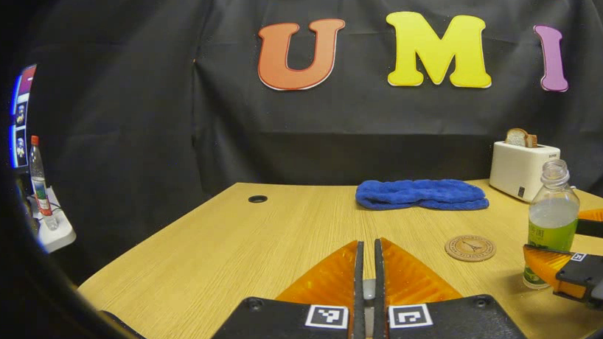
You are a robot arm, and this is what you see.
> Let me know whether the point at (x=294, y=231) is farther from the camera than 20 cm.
Yes
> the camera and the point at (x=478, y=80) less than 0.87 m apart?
Yes
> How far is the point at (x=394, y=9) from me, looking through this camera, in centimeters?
55.0 cm
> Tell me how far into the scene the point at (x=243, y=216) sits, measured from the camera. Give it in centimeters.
52.4 cm
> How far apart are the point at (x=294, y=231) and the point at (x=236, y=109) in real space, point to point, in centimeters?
51.5 cm
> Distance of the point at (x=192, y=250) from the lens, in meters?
0.366 m
